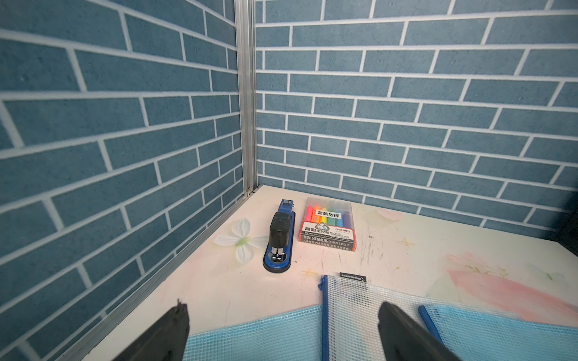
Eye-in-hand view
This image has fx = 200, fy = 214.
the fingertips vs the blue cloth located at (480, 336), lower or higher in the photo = higher
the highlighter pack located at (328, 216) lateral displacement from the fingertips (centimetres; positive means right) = 8.8
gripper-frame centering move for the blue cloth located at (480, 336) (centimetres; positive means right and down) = (21.9, 14.8)
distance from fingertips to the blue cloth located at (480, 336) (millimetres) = 273
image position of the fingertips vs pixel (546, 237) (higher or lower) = lower
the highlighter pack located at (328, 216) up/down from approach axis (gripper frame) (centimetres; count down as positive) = 13.5
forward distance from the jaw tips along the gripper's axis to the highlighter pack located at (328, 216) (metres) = 0.270
